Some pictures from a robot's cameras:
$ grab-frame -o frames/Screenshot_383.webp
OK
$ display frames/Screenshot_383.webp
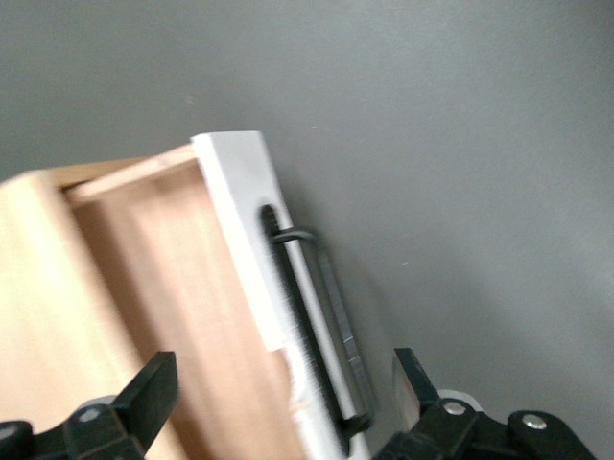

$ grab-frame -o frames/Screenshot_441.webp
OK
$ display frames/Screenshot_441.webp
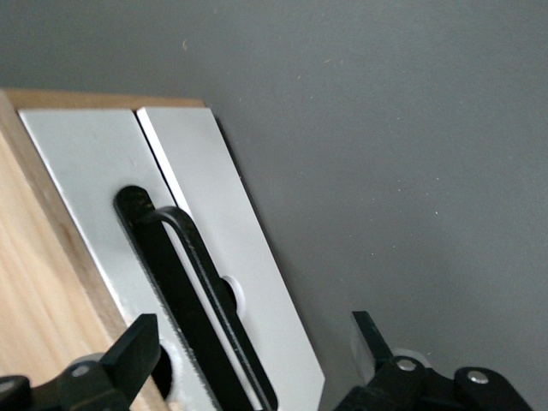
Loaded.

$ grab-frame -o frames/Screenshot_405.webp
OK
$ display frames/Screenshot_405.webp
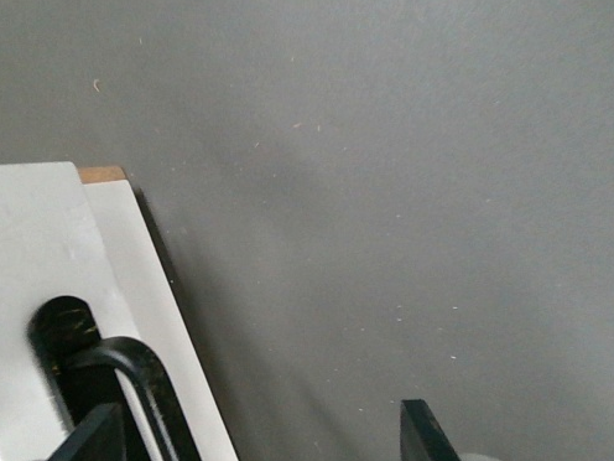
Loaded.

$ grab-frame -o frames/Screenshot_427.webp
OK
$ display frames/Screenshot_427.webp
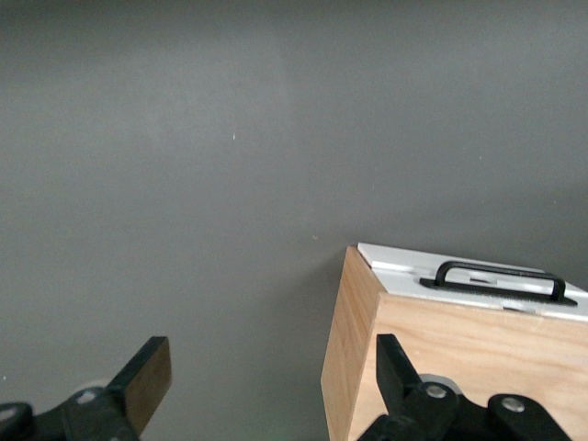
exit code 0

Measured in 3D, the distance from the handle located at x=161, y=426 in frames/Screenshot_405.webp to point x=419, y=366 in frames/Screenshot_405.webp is 7.3 inches.
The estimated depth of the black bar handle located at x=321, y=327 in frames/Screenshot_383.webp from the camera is 11.7 inches.
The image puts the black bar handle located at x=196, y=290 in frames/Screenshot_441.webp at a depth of 9.1 inches.
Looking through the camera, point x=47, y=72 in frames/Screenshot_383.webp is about 18.0 inches away.
